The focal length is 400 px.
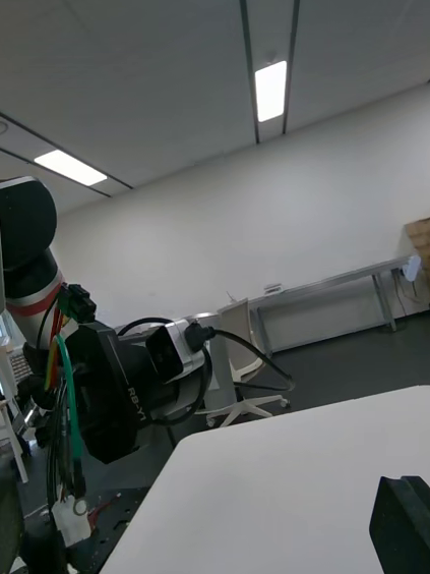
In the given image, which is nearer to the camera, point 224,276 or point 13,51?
point 13,51

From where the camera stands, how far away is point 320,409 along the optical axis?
1.098 m

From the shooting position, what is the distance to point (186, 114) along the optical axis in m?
3.650

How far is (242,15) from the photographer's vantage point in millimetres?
2515

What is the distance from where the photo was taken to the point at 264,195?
4926mm

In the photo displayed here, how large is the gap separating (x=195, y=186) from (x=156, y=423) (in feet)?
16.191

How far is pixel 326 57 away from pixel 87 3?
2.165 metres

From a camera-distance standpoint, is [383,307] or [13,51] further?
[383,307]

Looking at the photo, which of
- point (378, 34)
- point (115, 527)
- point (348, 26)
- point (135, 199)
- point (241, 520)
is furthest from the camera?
point (135, 199)

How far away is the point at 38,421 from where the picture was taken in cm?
28.5

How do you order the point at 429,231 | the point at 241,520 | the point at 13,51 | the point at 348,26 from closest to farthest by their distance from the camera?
the point at 241,520, the point at 13,51, the point at 348,26, the point at 429,231

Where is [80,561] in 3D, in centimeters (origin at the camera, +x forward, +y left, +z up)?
(164.3, 57.0, -116.6)

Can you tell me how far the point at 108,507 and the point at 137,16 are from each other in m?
2.664

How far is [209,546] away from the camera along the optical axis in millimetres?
651

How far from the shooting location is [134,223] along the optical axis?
524.4 cm

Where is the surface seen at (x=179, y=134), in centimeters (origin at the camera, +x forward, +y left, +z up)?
(403.3, 36.0, 153.2)

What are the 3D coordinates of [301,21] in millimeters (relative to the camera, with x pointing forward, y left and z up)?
(2804, -600, 1844)

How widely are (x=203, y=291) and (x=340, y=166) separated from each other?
2.209m

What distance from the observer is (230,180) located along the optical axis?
16.426 ft

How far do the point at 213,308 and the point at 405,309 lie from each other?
87.98 inches

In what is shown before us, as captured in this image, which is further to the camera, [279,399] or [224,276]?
[224,276]

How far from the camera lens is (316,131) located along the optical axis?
481.2cm

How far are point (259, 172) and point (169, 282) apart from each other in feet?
5.814
